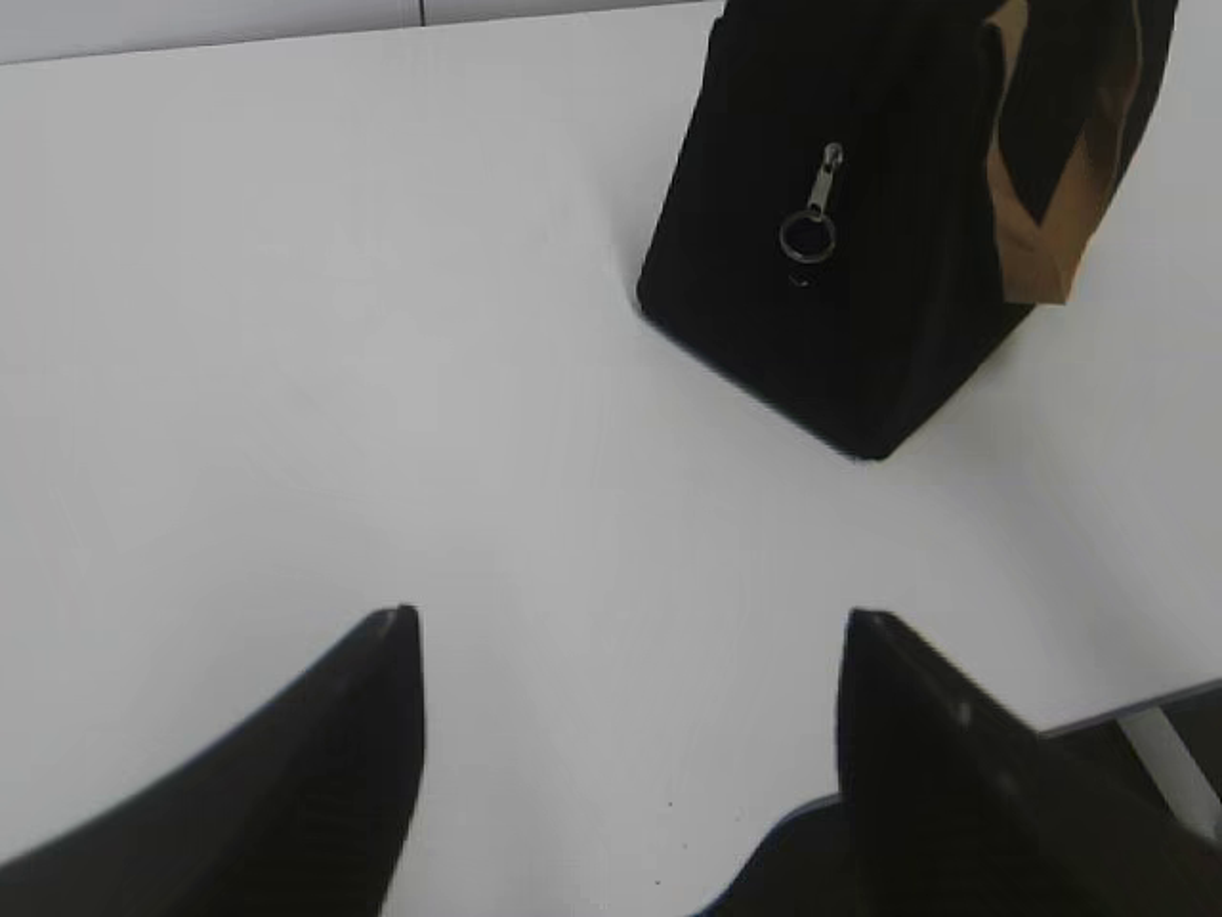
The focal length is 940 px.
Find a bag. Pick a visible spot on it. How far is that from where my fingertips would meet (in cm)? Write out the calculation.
Where the fingertips would meet: at (632, 704), depth ≈ 12.0 cm
Bag: at (879, 211), depth ≈ 38.5 cm
Forward = object depth − fingertip depth = 38.5 − 12.0 = 26.5 cm
Right of the fingertips ≈ 10.7 cm
Down from the fingertips ≈ -12.4 cm
Distance = √(forward² + right² + down²) = √(26.5² + 10.7² + (-12.4)²) = 31.2 cm
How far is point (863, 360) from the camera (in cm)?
41.4
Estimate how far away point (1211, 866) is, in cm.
6.8
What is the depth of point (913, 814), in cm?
9.4
